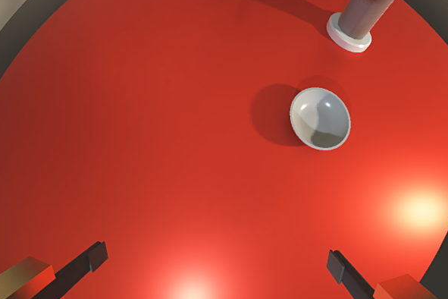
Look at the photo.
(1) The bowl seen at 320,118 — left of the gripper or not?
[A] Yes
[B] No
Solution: [B] No
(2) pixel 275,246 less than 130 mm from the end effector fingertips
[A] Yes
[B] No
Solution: [B] No
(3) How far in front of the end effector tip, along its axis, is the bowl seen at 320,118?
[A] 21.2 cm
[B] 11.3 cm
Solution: [A] 21.2 cm
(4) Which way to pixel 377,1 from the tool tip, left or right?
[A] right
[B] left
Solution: [A] right
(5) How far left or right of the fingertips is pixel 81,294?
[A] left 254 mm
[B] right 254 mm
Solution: [A] left 254 mm
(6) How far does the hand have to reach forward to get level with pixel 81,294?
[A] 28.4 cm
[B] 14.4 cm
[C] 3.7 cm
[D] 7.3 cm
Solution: [B] 14.4 cm
